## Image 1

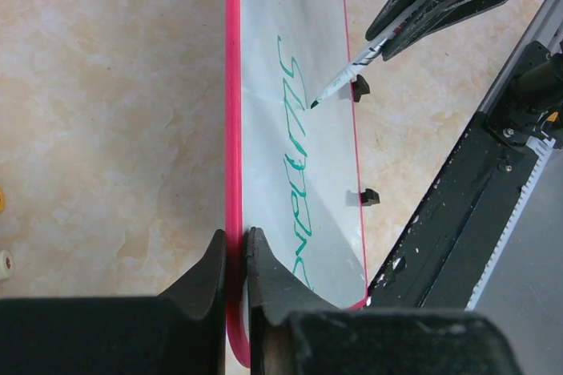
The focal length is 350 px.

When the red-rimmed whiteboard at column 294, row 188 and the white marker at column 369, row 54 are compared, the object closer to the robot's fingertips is the red-rimmed whiteboard.
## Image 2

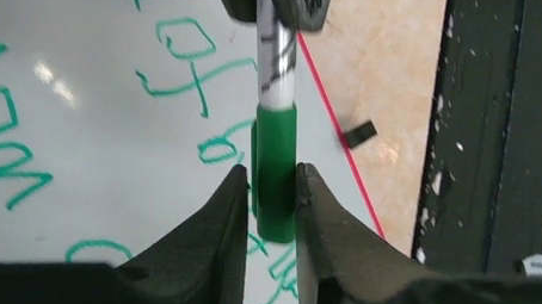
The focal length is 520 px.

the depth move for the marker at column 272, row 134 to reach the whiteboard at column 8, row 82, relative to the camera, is farther
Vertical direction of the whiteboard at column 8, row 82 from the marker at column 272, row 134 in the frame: up
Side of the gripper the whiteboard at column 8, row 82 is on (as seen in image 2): left
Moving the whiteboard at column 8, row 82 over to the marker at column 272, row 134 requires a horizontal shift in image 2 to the right.
